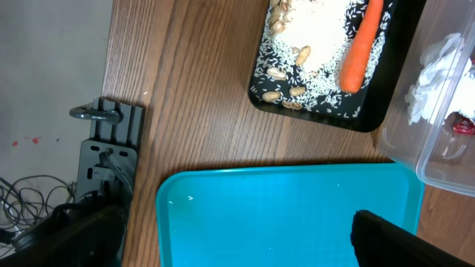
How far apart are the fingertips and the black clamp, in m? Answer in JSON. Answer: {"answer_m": 0.266}
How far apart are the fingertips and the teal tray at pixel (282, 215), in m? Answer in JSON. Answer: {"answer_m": 0.309}
